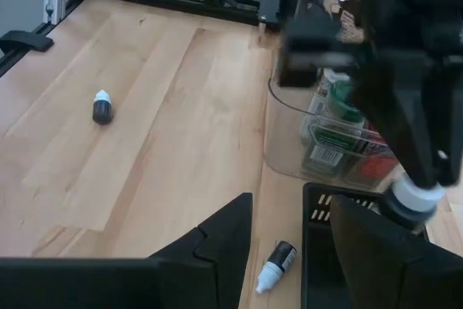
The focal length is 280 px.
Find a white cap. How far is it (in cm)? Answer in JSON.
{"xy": [270, 275], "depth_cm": 24.1}
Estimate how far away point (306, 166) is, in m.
0.306
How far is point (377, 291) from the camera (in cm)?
7.0
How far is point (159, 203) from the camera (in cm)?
27.7
